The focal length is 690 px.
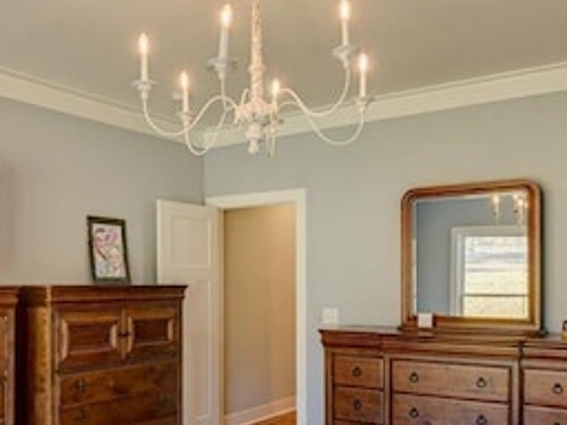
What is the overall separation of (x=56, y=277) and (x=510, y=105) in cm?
313

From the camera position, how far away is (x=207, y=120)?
216 inches

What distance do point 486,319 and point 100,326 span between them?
7.97 ft

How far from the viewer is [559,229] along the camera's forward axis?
4543mm

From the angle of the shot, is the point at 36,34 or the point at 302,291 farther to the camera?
the point at 302,291

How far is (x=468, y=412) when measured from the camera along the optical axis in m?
4.10

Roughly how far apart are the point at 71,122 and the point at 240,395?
2.96 metres

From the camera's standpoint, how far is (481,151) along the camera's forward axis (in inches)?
189

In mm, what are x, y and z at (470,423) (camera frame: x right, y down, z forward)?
(1051, 1227, 4091)

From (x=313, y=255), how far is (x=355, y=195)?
546 millimetres

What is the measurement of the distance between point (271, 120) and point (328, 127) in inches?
113

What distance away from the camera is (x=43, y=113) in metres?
4.42

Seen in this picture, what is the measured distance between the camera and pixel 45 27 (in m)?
3.41

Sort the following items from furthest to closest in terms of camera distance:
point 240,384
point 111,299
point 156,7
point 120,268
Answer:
1. point 240,384
2. point 120,268
3. point 111,299
4. point 156,7

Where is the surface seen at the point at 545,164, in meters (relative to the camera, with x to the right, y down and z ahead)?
(1.57, -0.27, 4.61)

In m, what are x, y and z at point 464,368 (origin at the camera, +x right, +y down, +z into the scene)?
(1.02, 0.91, 4.13)

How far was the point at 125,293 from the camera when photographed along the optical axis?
4165 millimetres

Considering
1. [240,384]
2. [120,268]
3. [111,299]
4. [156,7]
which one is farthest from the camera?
[240,384]

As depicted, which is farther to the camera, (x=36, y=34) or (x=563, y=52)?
(x=563, y=52)

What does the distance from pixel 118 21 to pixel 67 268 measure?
1861mm

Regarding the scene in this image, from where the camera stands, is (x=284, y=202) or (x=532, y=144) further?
(x=284, y=202)

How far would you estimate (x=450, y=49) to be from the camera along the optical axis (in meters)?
4.10

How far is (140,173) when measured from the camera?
5196mm
